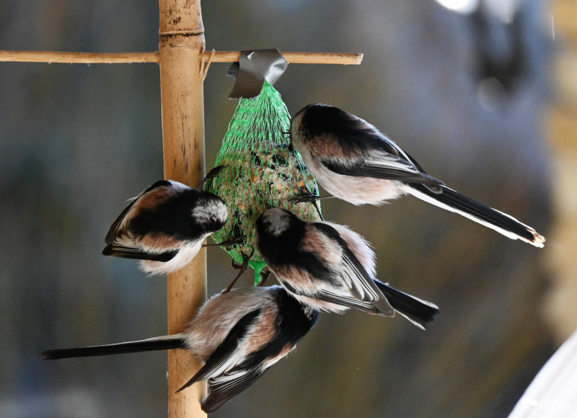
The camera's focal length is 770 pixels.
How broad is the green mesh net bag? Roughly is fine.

Something like 5 cm.

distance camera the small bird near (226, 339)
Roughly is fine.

38 cm.

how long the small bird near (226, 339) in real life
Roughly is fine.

Looks like 14 cm.

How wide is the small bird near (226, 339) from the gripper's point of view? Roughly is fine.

My estimate is 5 cm.

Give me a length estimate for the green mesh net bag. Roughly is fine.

Probably 11 cm.

